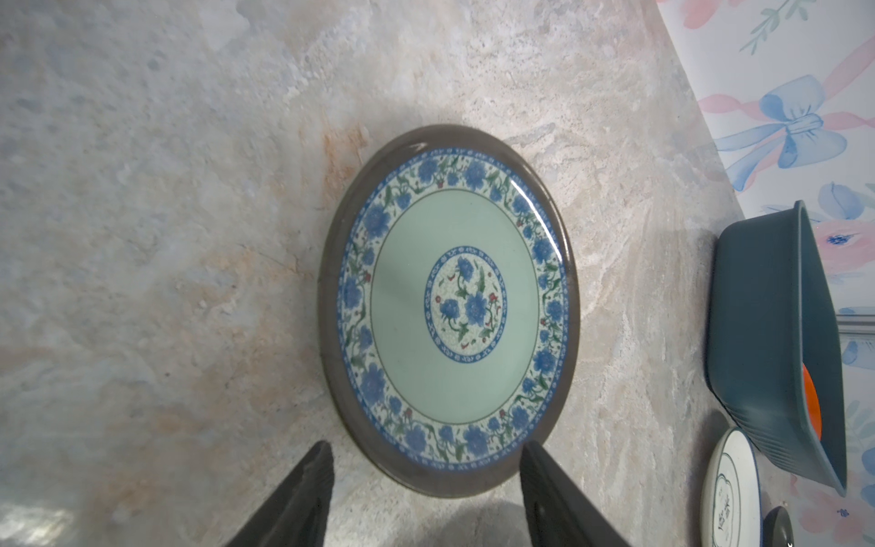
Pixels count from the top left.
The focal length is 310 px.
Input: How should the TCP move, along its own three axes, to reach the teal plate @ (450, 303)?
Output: 0.9 cm to the right, 1.2 cm up, 6.3 cm forward
